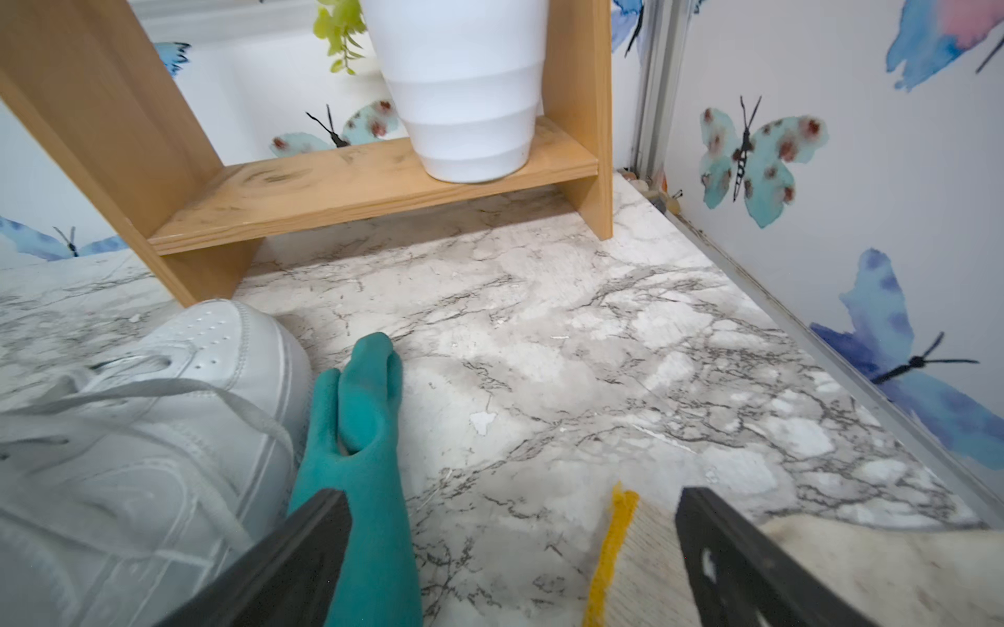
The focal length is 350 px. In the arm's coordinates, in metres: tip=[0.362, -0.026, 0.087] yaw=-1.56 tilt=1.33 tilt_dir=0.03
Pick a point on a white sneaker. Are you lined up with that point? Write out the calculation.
White sneaker: pixel (148, 460)
Spot straight below the gripper: (521, 597)
Gap right in the image ~ -0.126 m
Gap up in the image ~ 0.021 m
Image right, in the arm's axes = (cos(yaw), sin(yaw)) = (cos(-1.56), sin(-1.56)) = (0.011, -1.000)
Image up, in the arm's axes = (-sin(yaw), cos(yaw)) = (1.000, 0.011)
Move = gap right * image right + gap up * image up = -0.126 * (0.011, -1.000) + 0.021 * (1.000, 0.011) = (0.020, 0.126) m
New position = tip + move = (0.362, -0.026) + (0.020, 0.126) = (0.382, 0.100) m
Length of the move = sqrt(0.020**2 + 0.126**2) = 0.128 m
Lined up (within 0.02 m)? 0.128 >= 0.02, so no
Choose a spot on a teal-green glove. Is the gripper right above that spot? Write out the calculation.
Teal-green glove: pixel (357, 399)
Spot straight below the gripper: (521, 597)
Gap right in the image ~ -0.079 m
Gap up in the image ~ 0.069 m
Image right, in the arm's axes = (cos(yaw), sin(yaw)) = (cos(-1.56), sin(-1.56)) = (0.011, -1.000)
Image up, in the arm's axes = (-sin(yaw), cos(yaw)) = (1.000, 0.011)
Move = gap right * image right + gap up * image up = -0.079 * (0.011, -1.000) + 0.069 * (1.000, 0.011) = (0.068, 0.080) m
New position = tip + move = (0.362, -0.026) + (0.068, 0.080) = (0.430, 0.054) m
Length of the move = sqrt(0.068**2 + 0.080**2) = 0.105 m
Lined up (within 0.02 m)? 0.105 >= 0.02, so no
